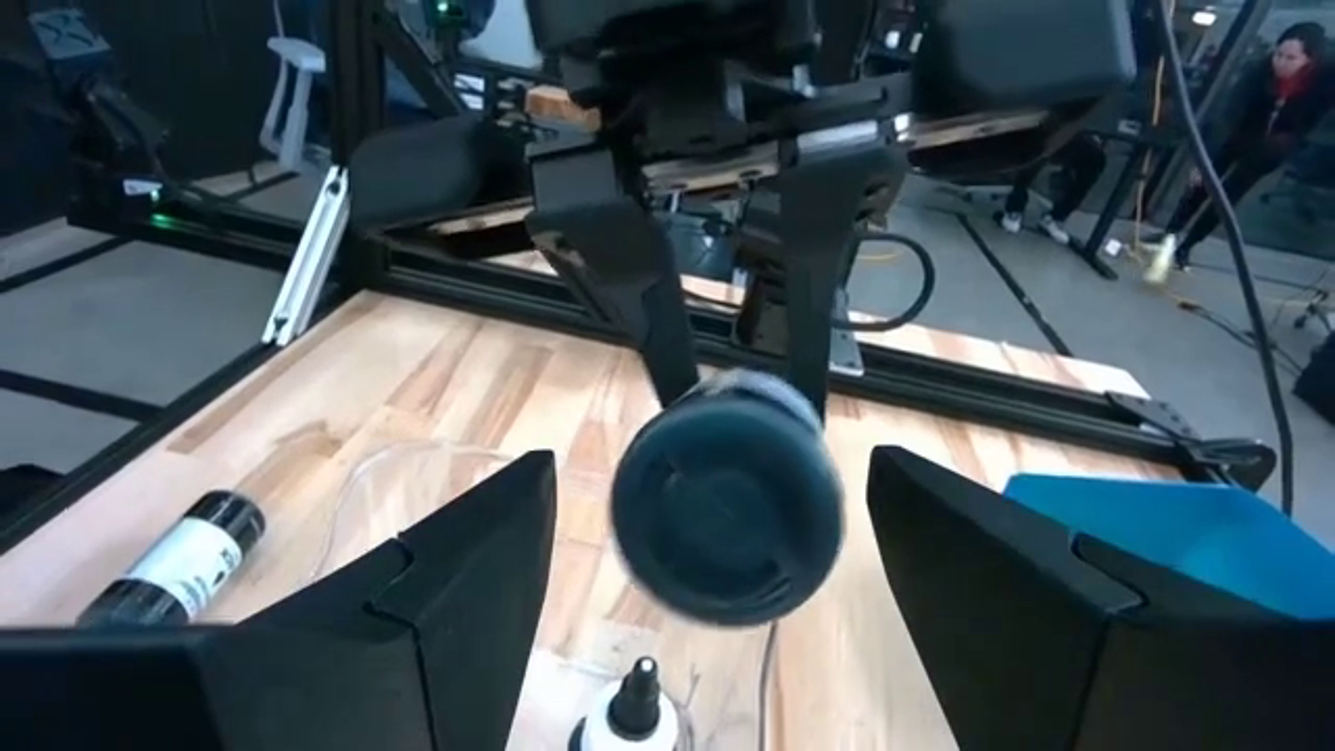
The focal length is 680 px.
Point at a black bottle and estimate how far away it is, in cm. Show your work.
Pixel: (159, 595)
Endpoints: (151, 548), (205, 605)
Size in pixels = √((205 - 151)² + (605 - 548)²) = 79 px
Real size ≈ 3.5 cm
Depth = focal length × real size / size in pixels = 680 × 3.5 / 79 = 30.1 cm
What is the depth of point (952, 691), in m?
0.083
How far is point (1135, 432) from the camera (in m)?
0.573
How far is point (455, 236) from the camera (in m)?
0.197
